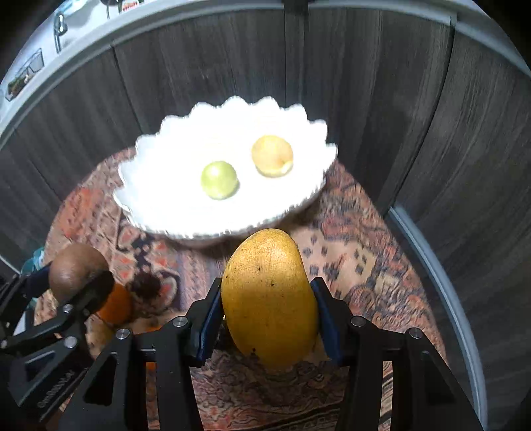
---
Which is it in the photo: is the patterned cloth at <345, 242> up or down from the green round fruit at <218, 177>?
down
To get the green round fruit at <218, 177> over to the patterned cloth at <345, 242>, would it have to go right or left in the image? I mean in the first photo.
right
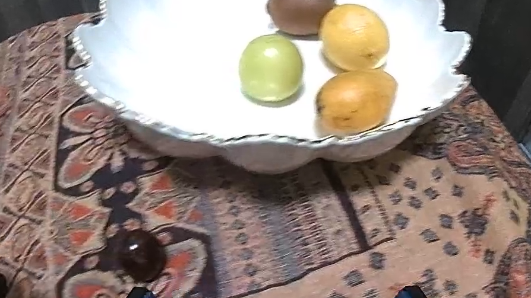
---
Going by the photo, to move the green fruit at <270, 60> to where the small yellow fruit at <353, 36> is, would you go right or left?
right
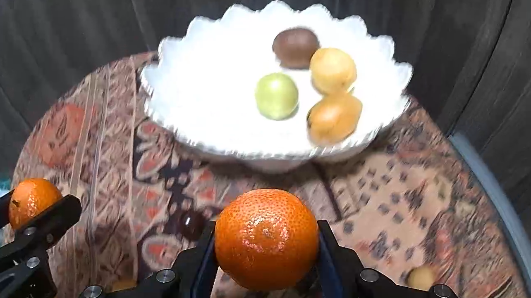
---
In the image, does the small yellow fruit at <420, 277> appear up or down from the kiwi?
down
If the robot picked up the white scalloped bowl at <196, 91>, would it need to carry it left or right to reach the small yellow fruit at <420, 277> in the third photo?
right
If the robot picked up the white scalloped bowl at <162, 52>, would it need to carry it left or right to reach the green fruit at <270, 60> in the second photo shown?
right
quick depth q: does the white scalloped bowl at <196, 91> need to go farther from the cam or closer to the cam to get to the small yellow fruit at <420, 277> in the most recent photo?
closer
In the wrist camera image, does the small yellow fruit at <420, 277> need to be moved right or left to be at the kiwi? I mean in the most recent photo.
left
